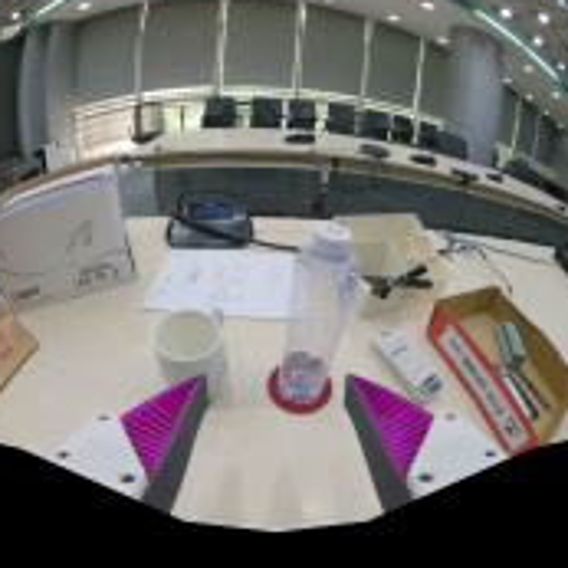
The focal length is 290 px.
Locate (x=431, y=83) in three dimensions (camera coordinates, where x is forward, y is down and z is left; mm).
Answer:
(4343, -4220, -3213)

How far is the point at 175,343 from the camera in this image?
13.66 inches

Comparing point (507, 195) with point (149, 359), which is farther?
point (507, 195)

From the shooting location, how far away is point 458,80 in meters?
2.953

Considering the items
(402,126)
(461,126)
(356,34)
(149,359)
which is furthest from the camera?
(402,126)

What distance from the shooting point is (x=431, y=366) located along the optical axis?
418 millimetres

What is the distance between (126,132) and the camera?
12.979 ft

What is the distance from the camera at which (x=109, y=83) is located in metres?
3.241

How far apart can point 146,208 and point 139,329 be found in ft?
9.232

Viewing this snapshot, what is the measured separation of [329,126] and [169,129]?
2.797 m

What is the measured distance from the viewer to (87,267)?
0.443 meters

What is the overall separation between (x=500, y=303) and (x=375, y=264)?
1.026ft

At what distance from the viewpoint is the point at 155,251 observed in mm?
614

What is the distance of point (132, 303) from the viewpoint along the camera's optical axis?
0.474 metres

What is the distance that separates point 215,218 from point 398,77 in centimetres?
588.4

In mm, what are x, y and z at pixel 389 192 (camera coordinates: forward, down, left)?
(1862, -643, -747)

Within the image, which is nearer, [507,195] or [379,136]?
[507,195]
